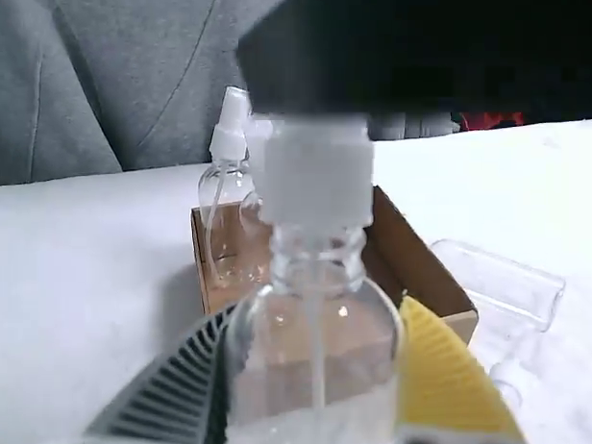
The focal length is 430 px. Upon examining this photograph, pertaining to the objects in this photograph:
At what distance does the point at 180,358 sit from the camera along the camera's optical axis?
9.5cm

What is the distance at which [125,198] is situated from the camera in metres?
0.458

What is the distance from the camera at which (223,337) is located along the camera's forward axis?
0.337ft

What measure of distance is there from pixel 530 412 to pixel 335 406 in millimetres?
222

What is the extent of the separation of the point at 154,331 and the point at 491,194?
0.350 meters

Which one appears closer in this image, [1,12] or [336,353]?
[336,353]

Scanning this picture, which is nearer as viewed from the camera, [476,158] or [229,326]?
[229,326]

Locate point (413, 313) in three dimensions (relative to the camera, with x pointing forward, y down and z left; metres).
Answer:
(0.111, 0.023, -0.030)

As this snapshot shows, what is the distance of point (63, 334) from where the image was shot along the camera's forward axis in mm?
316

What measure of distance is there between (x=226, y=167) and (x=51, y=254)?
0.204 metres

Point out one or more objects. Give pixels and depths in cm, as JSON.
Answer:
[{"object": "uncapped bottle", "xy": [497, 283], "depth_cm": 34.5}, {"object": "cardboard box", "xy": [415, 263], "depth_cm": 32.9}]

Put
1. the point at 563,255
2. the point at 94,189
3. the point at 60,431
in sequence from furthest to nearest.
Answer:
the point at 94,189 → the point at 563,255 → the point at 60,431

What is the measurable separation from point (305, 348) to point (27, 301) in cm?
33.2

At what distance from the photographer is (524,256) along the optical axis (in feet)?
1.213

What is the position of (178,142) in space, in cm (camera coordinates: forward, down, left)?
(51.7, -9.4, 14.0)

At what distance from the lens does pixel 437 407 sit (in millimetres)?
84

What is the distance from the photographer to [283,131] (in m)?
0.081

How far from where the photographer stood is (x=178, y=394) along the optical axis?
0.284ft
